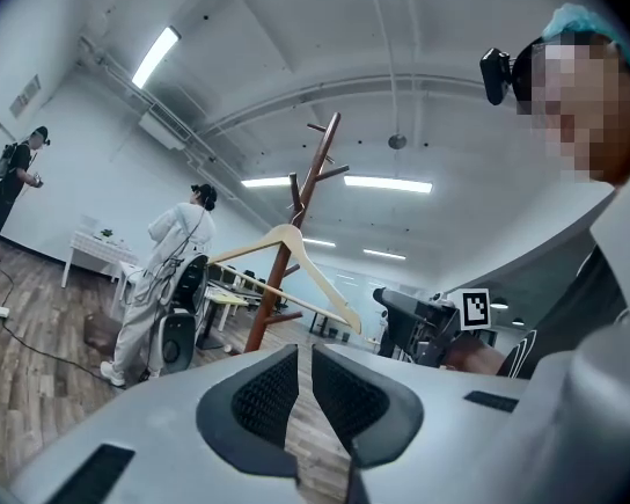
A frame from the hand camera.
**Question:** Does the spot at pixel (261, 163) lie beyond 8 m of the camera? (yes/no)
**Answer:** no

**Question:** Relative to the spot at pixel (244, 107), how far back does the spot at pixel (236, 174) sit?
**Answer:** about 1.2 m

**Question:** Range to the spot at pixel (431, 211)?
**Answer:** about 3.5 m

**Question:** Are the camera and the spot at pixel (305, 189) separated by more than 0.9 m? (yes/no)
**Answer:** no

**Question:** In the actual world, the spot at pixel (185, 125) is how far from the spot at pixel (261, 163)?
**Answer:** about 1.9 m

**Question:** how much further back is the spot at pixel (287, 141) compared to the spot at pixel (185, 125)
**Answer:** about 0.9 m

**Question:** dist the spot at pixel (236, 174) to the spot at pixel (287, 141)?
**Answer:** about 1.2 m

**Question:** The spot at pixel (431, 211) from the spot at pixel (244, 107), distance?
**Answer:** about 4.1 m

